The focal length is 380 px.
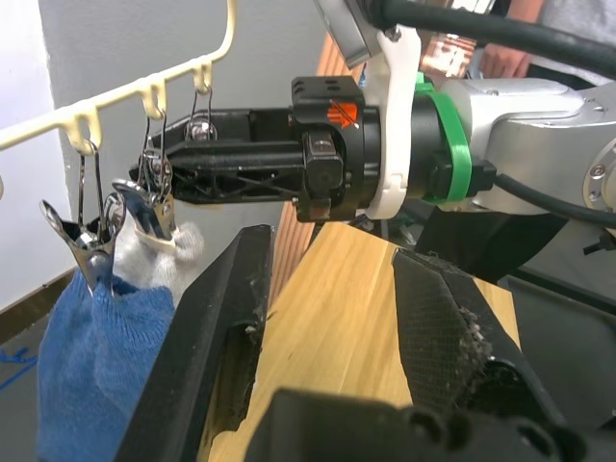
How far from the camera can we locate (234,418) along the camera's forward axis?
2.75 inches

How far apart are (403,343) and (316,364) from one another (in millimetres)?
283

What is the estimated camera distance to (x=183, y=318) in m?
0.065

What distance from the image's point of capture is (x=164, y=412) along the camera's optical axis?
0.051m

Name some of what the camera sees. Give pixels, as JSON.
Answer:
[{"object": "blue sock", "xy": [91, 357]}]

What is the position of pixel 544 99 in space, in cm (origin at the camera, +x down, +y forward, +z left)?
(-5.4, 15.6, -9.9)

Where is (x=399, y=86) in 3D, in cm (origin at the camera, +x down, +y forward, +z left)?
(-5.3, 13.9, -3.4)

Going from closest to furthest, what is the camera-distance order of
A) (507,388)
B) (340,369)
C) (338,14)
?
(507,388), (338,14), (340,369)

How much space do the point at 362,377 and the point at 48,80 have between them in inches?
33.29

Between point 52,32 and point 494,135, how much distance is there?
85.5cm

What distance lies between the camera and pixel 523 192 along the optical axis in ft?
0.508

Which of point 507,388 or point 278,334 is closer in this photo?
point 507,388

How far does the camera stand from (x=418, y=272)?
8.7cm

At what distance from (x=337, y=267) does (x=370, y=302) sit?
6.5 centimetres

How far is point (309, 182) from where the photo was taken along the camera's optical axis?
143mm

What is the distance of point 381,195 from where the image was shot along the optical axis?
0.504ft

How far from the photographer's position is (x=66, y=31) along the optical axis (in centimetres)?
69.9

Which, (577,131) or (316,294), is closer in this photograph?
(577,131)
